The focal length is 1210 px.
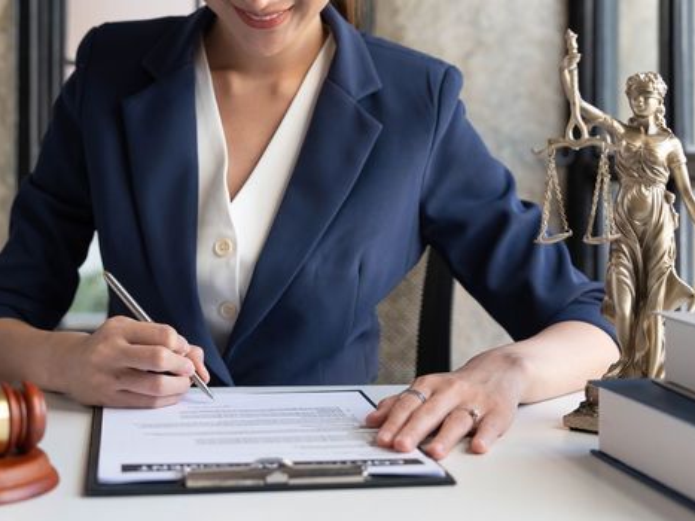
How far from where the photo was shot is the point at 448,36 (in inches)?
132

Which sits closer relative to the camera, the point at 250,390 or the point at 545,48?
the point at 250,390

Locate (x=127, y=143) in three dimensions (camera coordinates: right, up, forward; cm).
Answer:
(-30, 16, 166)

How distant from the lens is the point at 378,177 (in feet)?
5.42

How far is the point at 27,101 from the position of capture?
10.9 feet

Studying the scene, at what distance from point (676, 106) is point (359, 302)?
4.54ft

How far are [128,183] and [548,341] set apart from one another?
0.61 m

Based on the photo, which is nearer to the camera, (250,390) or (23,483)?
(23,483)

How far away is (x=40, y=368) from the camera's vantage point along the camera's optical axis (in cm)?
132

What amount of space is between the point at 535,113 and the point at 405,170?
1.80 metres

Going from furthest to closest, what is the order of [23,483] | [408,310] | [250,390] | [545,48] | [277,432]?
[545,48] → [408,310] → [250,390] → [277,432] → [23,483]

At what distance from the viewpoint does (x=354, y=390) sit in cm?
136

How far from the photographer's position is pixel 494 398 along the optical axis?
1205 mm

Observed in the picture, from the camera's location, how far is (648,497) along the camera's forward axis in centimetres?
95

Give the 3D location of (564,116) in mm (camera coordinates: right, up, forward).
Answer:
(601, 397, 3382)

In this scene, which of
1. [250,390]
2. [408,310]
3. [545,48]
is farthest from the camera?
[545,48]

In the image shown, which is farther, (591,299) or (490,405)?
(591,299)

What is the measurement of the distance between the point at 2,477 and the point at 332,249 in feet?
2.62

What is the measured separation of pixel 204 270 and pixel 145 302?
0.11m

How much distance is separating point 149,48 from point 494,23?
5.85ft

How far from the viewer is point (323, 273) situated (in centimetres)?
163

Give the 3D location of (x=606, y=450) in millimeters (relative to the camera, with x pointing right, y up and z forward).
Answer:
(228, -167, 1077)

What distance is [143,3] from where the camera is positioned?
11.2 ft
